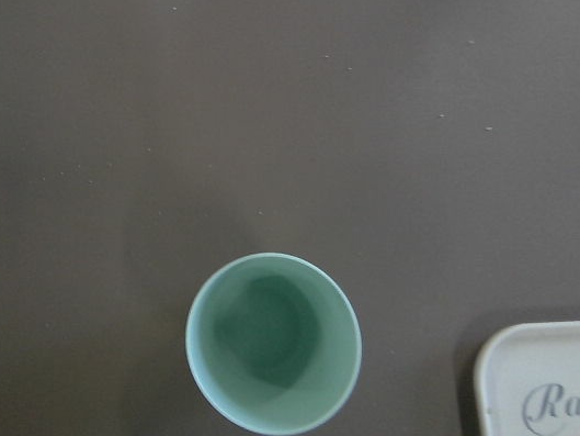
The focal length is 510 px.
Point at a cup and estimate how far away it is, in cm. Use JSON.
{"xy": [274, 334], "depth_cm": 30.4}
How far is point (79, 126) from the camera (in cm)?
33.2
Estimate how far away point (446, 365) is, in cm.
30.1
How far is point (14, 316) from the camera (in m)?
0.31
